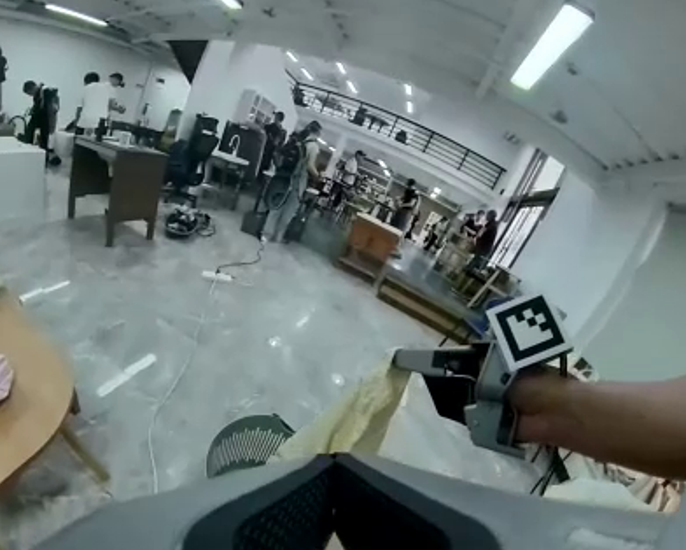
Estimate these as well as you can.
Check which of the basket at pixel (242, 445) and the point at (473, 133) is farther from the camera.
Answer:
The point at (473, 133).
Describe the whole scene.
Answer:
A wide-angle view shows a large, bright indoor workspace with a shiny grey floor, desks, and people standing in the background. An upper level with a dark railing overlooks the room. In the foreground, an arm with a gripper device holds a pale yellow piece of material.
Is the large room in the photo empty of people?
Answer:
No, several people are standing around the room.
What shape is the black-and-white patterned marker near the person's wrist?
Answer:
The marker is square.
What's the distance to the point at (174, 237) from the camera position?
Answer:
2.32 m.
